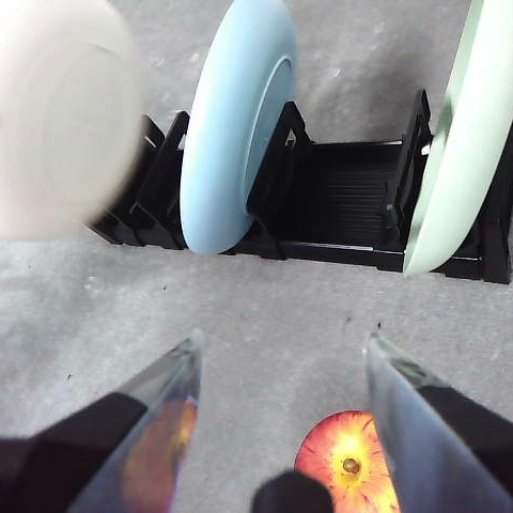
Hey, is the apple @ (339, 454) within 330 mm of your fingertips right now? Answer yes or no.
=> Yes
